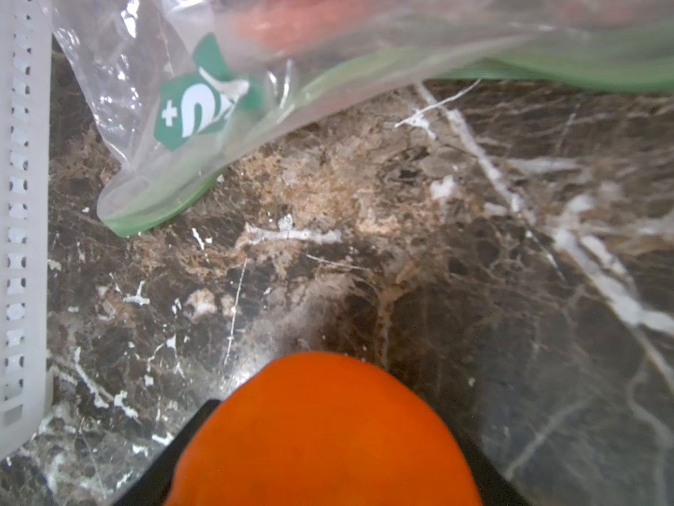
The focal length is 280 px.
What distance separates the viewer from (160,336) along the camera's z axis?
0.126 meters

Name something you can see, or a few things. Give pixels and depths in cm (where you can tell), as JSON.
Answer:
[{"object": "green hexagon badge", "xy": [198, 110], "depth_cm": 11.9}, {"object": "orange", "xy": [320, 416]}, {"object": "counter", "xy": [355, 262], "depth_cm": 11.0}]

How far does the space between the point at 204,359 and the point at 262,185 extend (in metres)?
0.076

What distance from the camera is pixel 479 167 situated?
0.103m

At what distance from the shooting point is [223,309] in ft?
0.395

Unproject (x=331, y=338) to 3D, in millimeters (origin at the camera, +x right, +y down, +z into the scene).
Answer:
(-2, 31, 111)

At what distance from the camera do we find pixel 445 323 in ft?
0.339

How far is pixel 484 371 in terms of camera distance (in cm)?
10.0

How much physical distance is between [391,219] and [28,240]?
0.181 metres

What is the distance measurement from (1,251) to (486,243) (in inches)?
8.39

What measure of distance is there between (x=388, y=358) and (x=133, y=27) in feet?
0.606

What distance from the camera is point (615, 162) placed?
0.095 metres

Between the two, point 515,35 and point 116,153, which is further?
point 116,153

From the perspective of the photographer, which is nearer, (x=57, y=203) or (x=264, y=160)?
(x=264, y=160)

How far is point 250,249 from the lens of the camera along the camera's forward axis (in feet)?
0.390

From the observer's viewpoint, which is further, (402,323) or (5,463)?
(5,463)

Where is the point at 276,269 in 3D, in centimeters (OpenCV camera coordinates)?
(-2.5, 0.6, 11.6)

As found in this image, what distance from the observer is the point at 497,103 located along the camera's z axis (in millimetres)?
102
